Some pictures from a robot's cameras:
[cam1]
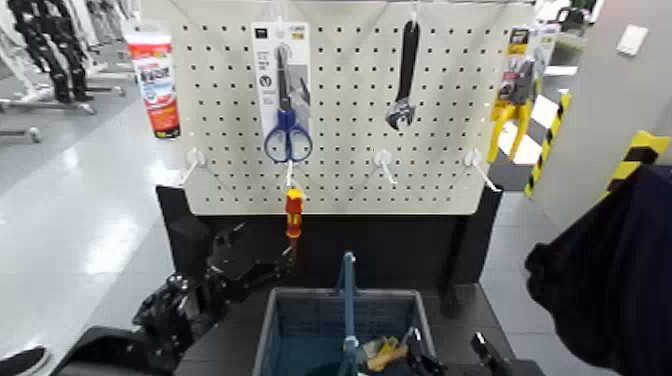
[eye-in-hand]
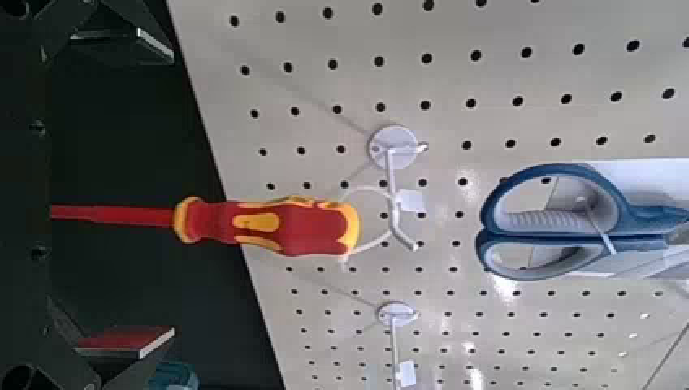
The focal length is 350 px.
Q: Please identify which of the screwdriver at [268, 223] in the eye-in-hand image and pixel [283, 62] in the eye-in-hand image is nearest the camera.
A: screwdriver at [268, 223] in the eye-in-hand image
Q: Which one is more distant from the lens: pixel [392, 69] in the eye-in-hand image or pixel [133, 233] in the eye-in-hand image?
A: pixel [133, 233] in the eye-in-hand image
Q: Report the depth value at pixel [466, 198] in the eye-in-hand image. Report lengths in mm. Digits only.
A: 263
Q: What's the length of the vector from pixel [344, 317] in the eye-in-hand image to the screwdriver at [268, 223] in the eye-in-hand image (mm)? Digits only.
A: 201
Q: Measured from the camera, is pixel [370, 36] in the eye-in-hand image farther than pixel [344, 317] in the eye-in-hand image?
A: No.
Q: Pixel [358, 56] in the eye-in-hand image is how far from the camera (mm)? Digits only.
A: 217
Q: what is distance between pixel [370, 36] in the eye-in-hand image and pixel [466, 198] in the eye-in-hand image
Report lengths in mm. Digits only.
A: 135
